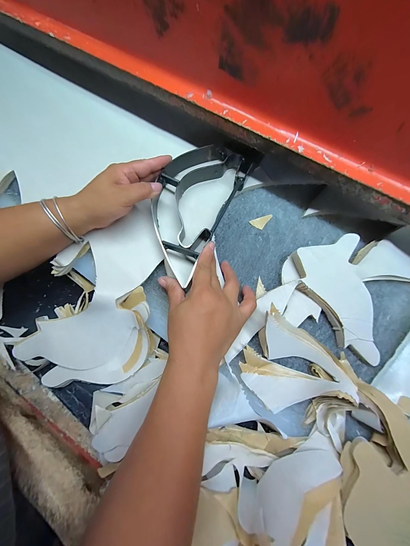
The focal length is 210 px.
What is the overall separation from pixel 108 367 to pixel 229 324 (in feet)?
0.61

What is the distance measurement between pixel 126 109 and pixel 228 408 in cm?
52.2

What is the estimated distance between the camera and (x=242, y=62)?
239 millimetres

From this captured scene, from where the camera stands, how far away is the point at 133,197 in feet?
0.91

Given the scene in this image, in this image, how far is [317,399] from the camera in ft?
0.82

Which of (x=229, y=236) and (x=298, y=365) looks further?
(x=229, y=236)

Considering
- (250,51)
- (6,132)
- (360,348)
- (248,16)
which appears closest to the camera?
(248,16)

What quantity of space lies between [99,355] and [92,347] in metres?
0.02

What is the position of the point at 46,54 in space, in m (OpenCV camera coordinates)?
(-0.304, -0.421, 0.394)

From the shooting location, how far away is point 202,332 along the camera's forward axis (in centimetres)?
22.0

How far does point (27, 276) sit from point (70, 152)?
412 millimetres

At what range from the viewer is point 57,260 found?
292 mm

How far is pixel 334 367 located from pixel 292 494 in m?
0.13

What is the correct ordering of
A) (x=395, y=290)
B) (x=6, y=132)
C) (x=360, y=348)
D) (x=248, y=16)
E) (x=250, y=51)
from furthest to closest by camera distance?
(x=6, y=132) > (x=395, y=290) > (x=360, y=348) > (x=250, y=51) > (x=248, y=16)

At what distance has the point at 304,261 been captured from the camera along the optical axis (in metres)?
0.27

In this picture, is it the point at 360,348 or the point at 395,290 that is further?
the point at 395,290

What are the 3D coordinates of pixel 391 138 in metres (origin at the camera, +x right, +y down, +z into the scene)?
(0.213, -0.154, 0.234)

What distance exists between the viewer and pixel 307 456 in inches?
8.63

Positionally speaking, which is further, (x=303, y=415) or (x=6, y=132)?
(x=6, y=132)

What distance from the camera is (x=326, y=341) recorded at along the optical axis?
27.7 cm

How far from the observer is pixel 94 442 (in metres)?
0.24

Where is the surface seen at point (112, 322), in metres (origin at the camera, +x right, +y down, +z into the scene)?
(-0.129, 0.069, 0.285)

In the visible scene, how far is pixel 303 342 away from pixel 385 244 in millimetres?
185
